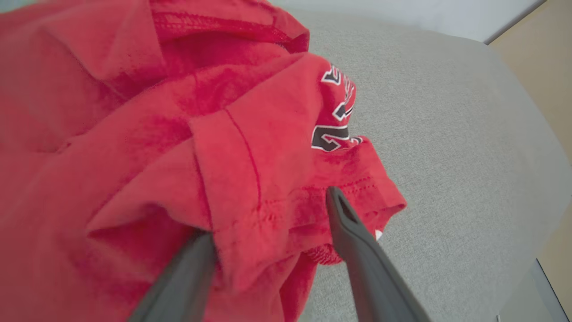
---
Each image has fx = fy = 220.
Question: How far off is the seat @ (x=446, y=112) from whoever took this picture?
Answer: about 28.4 cm

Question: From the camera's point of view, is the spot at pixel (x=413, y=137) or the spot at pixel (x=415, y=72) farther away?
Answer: the spot at pixel (x=415, y=72)

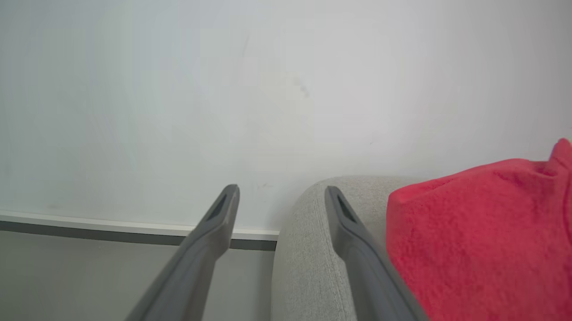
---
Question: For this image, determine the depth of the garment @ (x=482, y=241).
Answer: about 13.8 cm

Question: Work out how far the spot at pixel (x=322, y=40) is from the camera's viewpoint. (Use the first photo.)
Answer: about 25.2 cm

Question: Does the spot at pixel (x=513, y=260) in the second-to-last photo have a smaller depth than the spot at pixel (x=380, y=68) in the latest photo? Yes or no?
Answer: yes

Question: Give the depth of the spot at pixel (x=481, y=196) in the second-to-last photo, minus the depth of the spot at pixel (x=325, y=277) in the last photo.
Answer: 4.5 cm

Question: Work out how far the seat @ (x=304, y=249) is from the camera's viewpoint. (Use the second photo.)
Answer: about 24.9 cm

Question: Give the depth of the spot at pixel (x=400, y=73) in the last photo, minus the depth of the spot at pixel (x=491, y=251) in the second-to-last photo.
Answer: 14.9 cm

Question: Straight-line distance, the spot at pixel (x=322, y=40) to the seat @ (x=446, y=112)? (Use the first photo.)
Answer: about 18.9 cm

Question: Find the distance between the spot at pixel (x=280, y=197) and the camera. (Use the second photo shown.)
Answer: about 51.2 cm

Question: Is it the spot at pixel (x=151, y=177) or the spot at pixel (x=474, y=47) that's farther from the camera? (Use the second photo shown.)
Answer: the spot at pixel (x=151, y=177)

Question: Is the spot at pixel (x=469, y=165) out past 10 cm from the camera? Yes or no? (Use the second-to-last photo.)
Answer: yes

